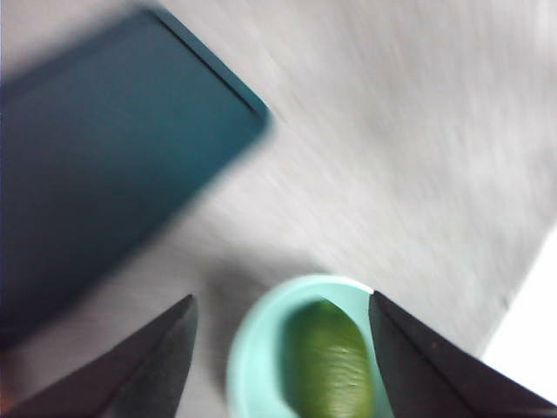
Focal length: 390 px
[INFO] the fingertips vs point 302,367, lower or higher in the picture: higher
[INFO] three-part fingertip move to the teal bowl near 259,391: 2 cm to the left / 14 cm down / 10 cm forward
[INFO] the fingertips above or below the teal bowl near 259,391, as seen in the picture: above
